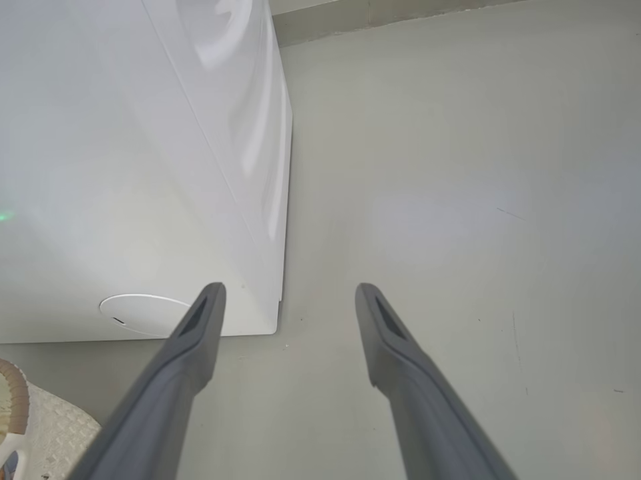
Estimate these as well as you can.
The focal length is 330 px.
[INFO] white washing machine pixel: column 53, row 166
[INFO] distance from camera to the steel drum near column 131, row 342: no steel drum visible
